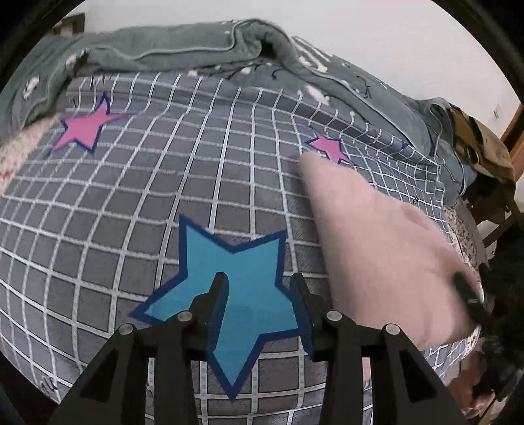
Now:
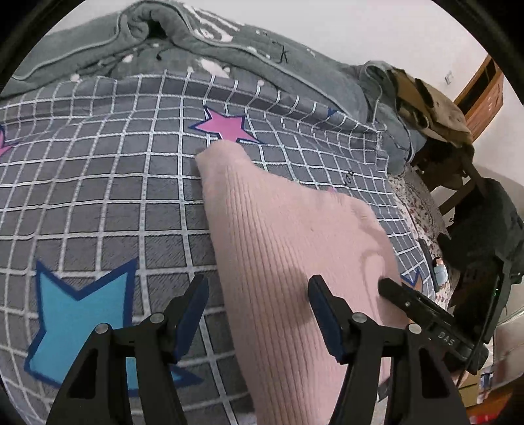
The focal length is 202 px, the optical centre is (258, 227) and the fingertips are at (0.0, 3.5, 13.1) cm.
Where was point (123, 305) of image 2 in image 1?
[277, 262]
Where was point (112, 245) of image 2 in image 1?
[263, 217]
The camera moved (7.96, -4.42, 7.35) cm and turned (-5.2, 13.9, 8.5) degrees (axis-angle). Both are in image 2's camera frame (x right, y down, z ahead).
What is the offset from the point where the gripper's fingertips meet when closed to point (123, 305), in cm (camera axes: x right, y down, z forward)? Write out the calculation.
Same point in image 1: (277, 262)
Lens distortion: too large to triangulate
Depth ≈ 12.4 cm
Right of the camera ≈ -10.7 cm
Down from the camera ≈ 6.2 cm
Offset = (right, down, depth) − fingertips = (-10.7, 6.2, 12.4) − (0.0, 3.5, 13.1) = (-10.7, 2.7, -0.7) cm
Would the fingertips close on that exact spot? no
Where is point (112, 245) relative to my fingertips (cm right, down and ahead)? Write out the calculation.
Same point in image 1: (263, 217)
Lens distortion: too large to triangulate
Depth ≈ 14.5 cm
Right of the camera ≈ -13.1 cm
Down from the camera ≈ 1.6 cm
Offset = (right, down, depth) − fingertips = (-13.1, 1.6, 14.5) − (0.0, 3.5, 13.1) = (-13.1, -1.9, 1.4) cm
Would the fingertips close on that exact spot? no
